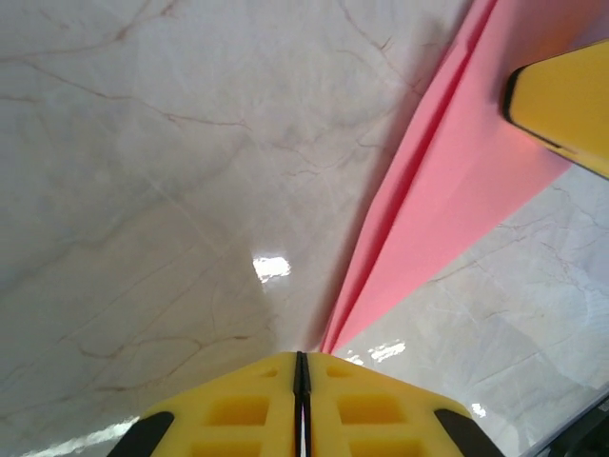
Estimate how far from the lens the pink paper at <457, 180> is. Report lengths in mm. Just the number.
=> 117
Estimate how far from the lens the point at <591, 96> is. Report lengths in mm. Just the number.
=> 87
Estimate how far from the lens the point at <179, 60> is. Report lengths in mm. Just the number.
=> 64
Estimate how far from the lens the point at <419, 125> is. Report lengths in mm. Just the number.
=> 101
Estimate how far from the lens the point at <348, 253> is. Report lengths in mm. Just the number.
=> 102
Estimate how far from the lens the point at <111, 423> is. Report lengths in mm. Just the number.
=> 79
